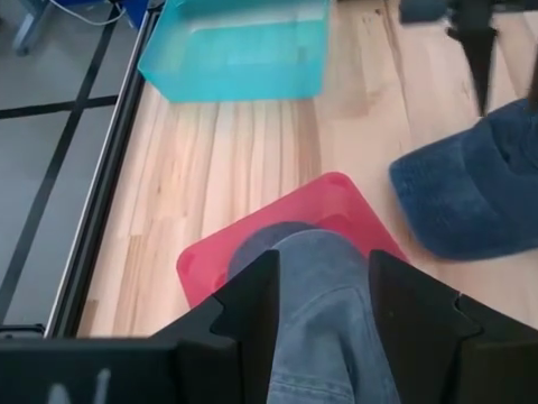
Straight-line range from the fingertips to the blue denim hat at (493, 202): 299 mm.
The gripper's remaining advance to be level with the red tray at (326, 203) is 262 mm.
